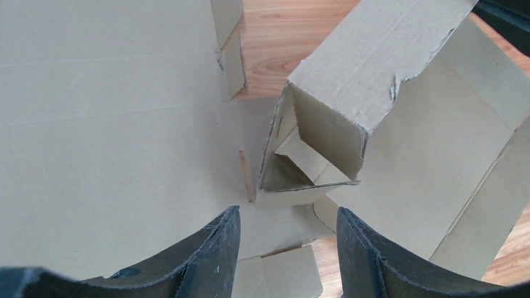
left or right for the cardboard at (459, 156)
Right
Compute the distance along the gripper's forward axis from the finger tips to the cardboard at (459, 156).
Approximately 21.0 centimetres
